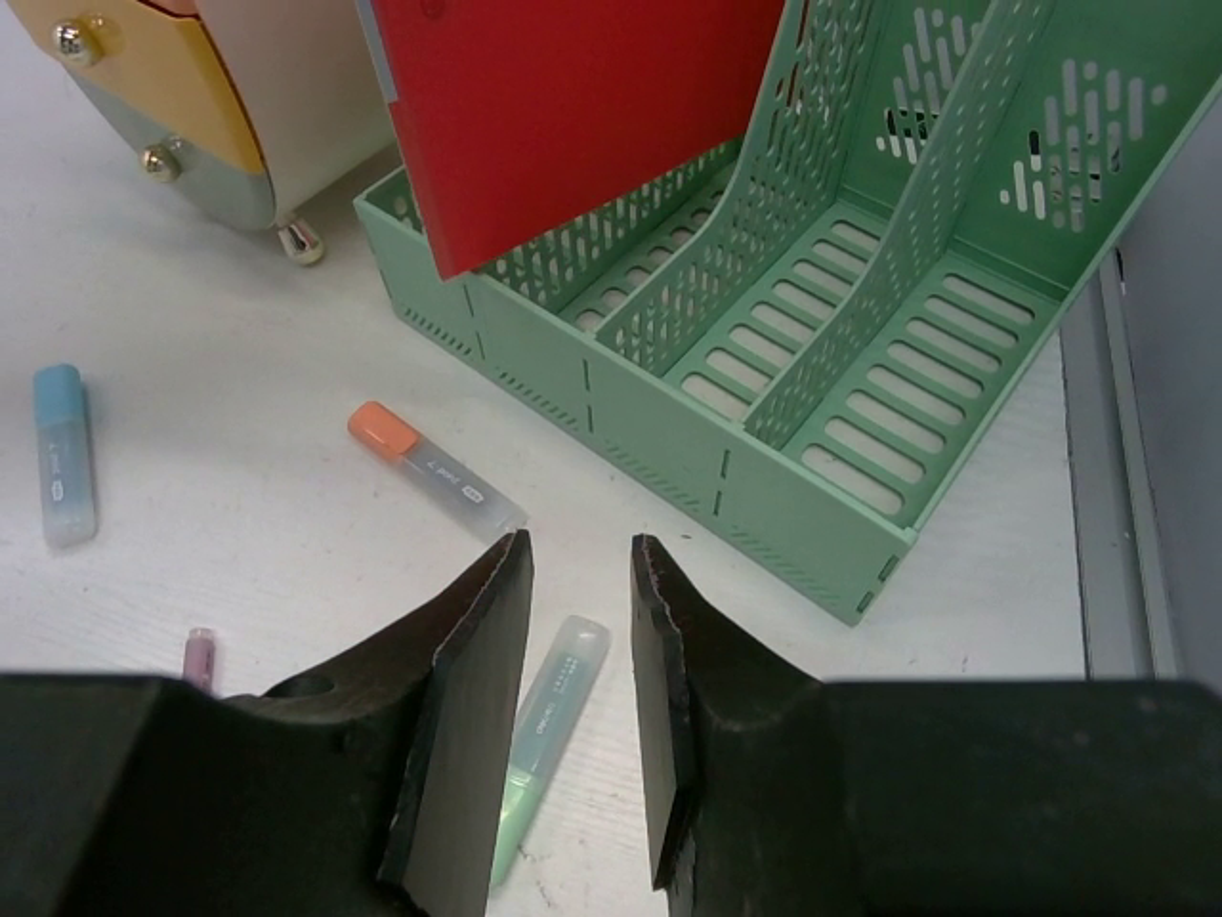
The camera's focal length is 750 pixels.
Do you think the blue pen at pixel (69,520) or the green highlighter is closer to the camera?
green highlighter
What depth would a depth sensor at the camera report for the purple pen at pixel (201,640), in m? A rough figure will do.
0.35
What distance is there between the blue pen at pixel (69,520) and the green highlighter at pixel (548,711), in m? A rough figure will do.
0.27
